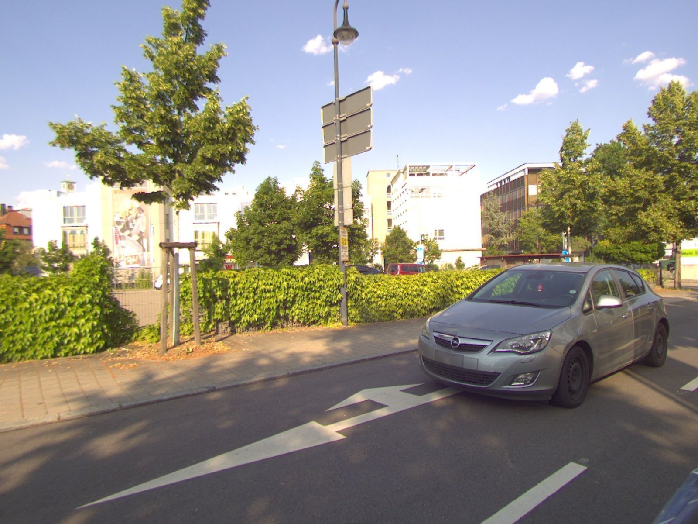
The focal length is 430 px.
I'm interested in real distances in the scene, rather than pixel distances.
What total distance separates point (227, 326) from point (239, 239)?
18235 mm

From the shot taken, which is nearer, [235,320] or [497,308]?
[497,308]

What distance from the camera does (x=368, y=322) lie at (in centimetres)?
950

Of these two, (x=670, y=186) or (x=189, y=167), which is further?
(x=670, y=186)

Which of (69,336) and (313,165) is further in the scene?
(313,165)

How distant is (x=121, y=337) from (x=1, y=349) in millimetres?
1568

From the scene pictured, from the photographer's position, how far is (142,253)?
197 feet

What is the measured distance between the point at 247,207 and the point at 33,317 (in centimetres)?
2062

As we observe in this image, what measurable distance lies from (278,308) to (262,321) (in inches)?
14.9

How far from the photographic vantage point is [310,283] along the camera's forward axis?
8.85 m

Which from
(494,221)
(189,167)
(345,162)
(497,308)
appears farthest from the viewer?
(494,221)

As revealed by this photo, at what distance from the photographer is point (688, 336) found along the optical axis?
8.28m

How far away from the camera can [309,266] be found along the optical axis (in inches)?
356

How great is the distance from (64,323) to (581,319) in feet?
22.3

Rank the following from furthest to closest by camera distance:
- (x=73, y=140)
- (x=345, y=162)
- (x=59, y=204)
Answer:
(x=59, y=204) → (x=345, y=162) → (x=73, y=140)

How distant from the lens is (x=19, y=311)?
6.01m

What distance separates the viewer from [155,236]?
60.4 m

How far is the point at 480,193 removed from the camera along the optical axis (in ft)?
243

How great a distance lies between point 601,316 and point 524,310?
89 cm

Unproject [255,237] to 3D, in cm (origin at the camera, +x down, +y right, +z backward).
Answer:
(-136, -546, -2556)

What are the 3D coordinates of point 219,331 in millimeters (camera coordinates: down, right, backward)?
(1218, -2370, -8001)

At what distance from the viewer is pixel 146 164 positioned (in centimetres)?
700

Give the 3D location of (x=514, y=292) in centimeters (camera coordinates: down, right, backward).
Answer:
(43, 243, -633)
